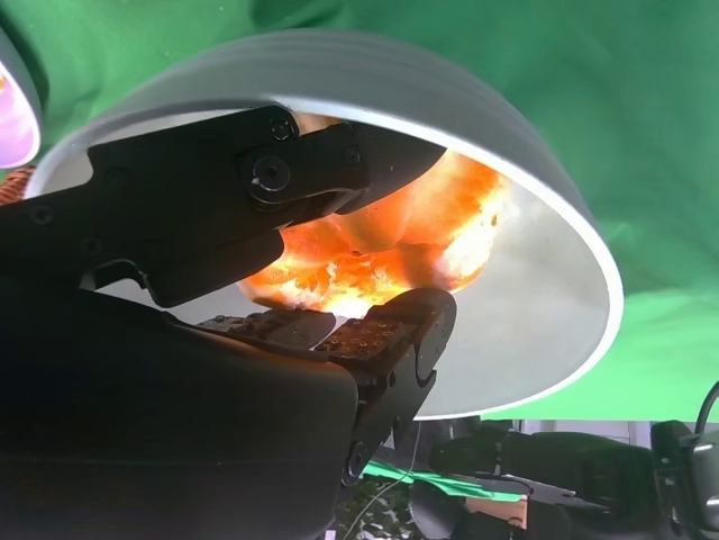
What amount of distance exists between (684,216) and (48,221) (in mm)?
245

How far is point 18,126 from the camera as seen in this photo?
0.232 metres

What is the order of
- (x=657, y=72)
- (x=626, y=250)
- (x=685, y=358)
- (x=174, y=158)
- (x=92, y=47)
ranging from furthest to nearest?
(x=685, y=358) → (x=626, y=250) → (x=92, y=47) → (x=657, y=72) → (x=174, y=158)

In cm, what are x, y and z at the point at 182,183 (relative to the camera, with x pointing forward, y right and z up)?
(7.2, -3.0, 1.4)

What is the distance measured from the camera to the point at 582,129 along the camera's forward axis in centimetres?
17.8

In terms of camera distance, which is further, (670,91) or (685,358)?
(685,358)

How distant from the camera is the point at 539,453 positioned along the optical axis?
0.882 ft

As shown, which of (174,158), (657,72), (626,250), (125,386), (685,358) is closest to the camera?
(125,386)

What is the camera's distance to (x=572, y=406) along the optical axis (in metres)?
0.516

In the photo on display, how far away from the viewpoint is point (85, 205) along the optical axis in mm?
64

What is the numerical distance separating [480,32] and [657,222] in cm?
13.5

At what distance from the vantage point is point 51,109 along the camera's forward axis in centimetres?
23.7

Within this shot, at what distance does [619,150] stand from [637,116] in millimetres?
18

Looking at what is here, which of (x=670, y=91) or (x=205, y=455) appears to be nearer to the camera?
(x=205, y=455)

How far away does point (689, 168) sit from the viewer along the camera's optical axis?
0.600ft

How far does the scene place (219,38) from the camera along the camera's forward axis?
17.5 centimetres

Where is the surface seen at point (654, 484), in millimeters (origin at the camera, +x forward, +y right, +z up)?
(235, 158, -117)

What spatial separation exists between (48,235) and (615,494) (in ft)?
0.976

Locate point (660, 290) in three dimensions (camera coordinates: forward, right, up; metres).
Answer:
(0.266, 0.181, -0.013)

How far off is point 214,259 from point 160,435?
0.031 m

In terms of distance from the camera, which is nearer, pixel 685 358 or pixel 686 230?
pixel 686 230

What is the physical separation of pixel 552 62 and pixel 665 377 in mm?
350

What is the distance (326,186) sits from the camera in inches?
3.26
